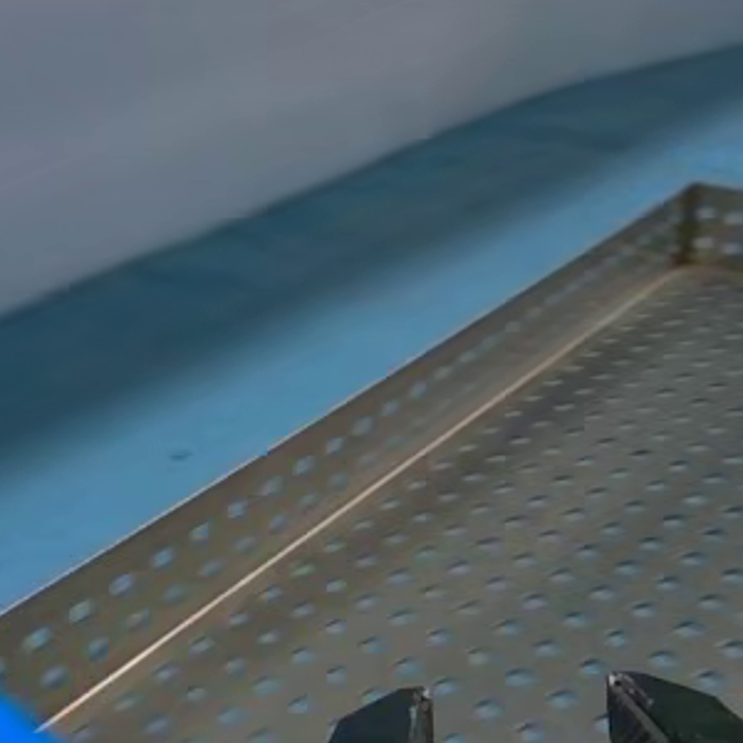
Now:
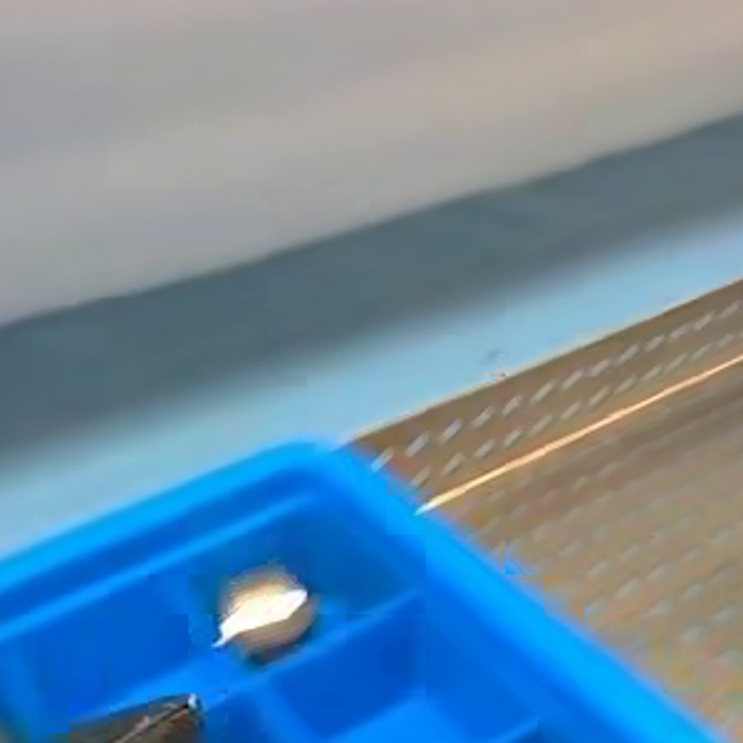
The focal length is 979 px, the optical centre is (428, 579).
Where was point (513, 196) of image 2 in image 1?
[196, 255]
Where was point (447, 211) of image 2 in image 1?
[120, 281]
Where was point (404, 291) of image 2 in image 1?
[73, 386]
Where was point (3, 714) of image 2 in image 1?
out of view
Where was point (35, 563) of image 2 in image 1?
out of view
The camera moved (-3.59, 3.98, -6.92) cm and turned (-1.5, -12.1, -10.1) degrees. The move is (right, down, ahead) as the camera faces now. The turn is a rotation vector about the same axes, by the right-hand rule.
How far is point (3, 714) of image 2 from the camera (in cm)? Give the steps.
Same point in image 1: out of view, so can't triangulate
Depth ≈ 26.3 cm
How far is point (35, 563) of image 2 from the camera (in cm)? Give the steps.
Same point in image 1: out of view, so can't triangulate
Depth ≈ 27.5 cm
